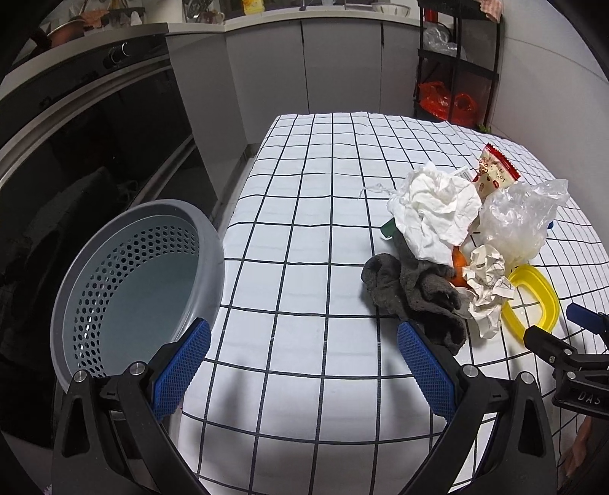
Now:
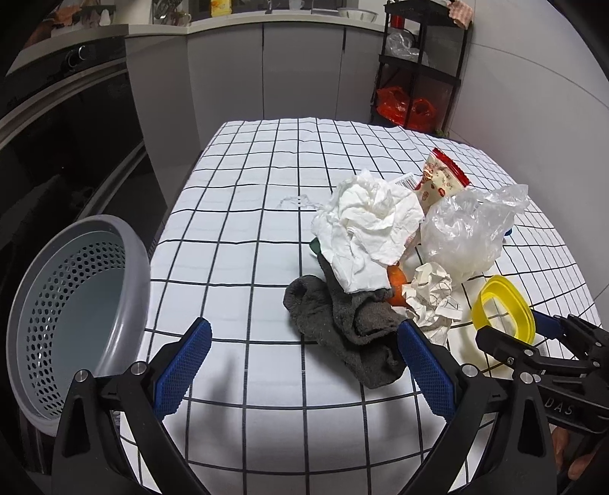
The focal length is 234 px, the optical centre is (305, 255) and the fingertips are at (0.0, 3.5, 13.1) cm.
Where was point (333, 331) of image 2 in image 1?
[403, 303]
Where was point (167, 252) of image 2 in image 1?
[240, 233]
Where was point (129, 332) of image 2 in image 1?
[204, 308]
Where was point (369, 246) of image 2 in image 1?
[438, 228]
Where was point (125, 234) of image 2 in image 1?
[194, 215]
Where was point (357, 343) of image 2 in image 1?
[423, 318]
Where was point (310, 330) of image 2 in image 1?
[383, 301]
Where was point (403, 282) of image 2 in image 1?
[463, 264]
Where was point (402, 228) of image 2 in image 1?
[464, 215]
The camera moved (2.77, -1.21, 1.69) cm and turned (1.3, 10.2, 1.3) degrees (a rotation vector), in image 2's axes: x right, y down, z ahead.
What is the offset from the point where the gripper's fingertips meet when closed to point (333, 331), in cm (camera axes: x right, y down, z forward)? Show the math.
Same point in image 1: (403, 303)
Lens distortion: too large to triangulate
Estimated depth ≈ 13.1 cm
Right of the camera ≈ 1.7 cm
Down from the camera ≈ 4.4 cm
Offset = (right, down, depth) − fingertips = (1.7, 4.4, 13.1) − (0.0, 3.5, 13.1) = (1.7, 0.9, 0.0) cm
Is that point where the fingertips would close? yes
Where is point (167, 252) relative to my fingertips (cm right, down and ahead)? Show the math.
Same point in image 1: (240, 233)
Lens distortion: too large to triangulate
Estimated depth ≈ 20.0 cm
Right of the camera ≈ -13.5 cm
Down from the camera ≈ -0.3 cm
Offset = (right, down, depth) − fingertips = (-13.5, -0.3, 20.0) − (0.0, 3.5, 13.1) = (-13.5, -3.8, 6.9) cm
Is that point where the fingertips would close? no
